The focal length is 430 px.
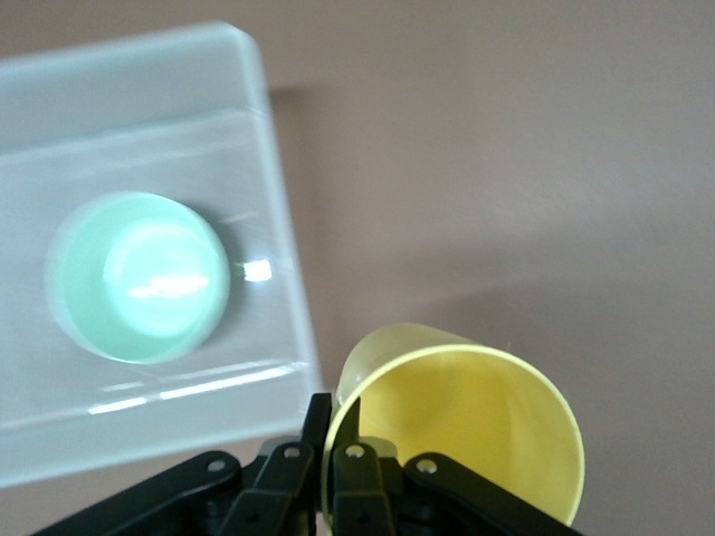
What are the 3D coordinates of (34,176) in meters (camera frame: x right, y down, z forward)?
(-0.258, -0.076, 0.339)

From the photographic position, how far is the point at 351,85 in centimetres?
35.1

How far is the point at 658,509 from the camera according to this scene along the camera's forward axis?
1.185 feet

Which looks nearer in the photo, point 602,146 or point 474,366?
point 474,366

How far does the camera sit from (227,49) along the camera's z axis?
26.7cm

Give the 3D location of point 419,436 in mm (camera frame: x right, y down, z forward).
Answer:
(28, 77, 204)

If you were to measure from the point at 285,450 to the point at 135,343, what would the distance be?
26.3cm

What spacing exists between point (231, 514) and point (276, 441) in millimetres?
42

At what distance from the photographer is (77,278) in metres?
0.330

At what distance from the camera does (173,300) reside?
0.344 m

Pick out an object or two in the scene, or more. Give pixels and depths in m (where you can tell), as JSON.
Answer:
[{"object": "clear box", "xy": [274, 223]}, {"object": "cup", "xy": [482, 424], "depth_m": 0.186}]

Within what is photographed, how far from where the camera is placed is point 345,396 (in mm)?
138

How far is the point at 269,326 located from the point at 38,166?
222mm

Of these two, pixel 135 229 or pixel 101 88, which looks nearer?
pixel 101 88

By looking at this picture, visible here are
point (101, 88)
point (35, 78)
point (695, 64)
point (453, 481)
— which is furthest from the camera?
point (695, 64)

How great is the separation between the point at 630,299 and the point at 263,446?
349 millimetres

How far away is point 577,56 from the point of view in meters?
0.360

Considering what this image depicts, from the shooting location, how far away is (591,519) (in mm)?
358
